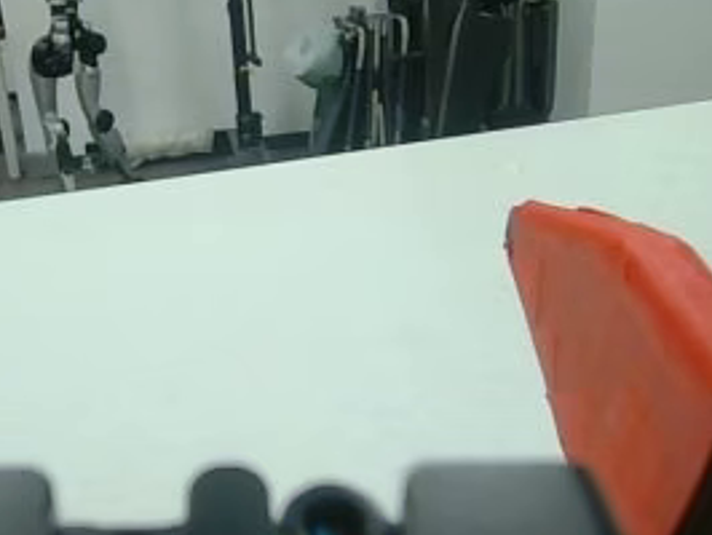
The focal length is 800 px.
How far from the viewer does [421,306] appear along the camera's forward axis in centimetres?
38.6

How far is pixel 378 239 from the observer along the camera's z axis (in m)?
0.473

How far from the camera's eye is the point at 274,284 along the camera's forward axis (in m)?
0.413

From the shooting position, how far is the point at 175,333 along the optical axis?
0.365m

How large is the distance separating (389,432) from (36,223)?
1.127ft

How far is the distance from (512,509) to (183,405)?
25.9cm

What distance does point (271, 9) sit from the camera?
2995 mm

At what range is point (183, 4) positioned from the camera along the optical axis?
2.939 m

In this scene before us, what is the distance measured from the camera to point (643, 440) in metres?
0.097

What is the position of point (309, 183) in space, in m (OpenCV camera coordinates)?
(-0.034, -0.060, 0.578)

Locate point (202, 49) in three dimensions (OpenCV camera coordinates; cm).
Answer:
(-57.8, -82.2, 300.2)

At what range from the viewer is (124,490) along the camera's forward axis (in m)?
0.255

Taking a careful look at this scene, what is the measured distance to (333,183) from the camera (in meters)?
0.576

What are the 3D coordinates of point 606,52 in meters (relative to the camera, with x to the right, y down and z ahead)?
(0.649, -0.568, 2.279)
